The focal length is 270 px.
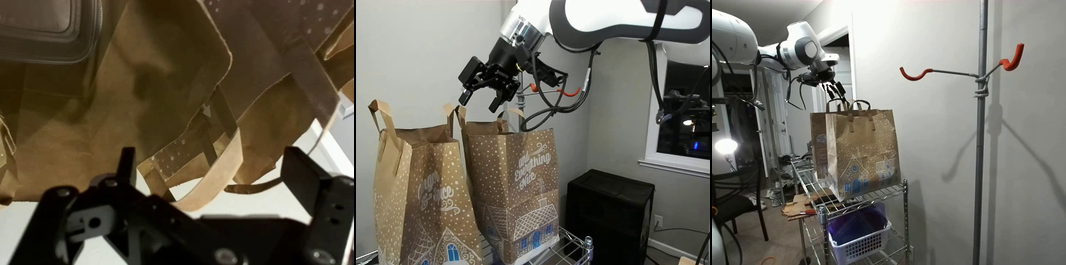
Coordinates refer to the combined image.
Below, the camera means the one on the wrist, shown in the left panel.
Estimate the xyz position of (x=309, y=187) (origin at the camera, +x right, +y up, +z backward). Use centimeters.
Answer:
(6.4, -2.7, -13.6)

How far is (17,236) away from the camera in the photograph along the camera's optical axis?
1.820 feet

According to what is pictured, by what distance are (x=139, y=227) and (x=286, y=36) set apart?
20.5 cm

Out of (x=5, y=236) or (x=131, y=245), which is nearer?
(x=131, y=245)

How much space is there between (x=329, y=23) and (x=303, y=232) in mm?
178

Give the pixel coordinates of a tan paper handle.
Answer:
(223,169)

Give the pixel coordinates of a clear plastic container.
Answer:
[33,36]

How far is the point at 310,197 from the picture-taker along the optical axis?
0.136 metres

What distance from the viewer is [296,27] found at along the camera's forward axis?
0.735ft

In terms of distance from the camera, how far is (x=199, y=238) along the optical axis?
0.076 m

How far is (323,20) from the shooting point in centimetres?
20.9

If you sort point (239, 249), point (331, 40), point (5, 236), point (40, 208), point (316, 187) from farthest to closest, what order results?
point (5, 236)
point (331, 40)
point (316, 187)
point (40, 208)
point (239, 249)

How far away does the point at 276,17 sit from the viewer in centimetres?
23.3

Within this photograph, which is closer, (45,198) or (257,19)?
(45,198)

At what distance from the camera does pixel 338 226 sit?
8.6 centimetres

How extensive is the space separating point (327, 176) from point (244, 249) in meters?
0.071

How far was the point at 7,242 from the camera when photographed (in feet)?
1.789

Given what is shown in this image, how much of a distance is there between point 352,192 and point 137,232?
0.086 metres

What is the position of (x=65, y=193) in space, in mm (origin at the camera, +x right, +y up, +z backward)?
(-44, -24, -104)
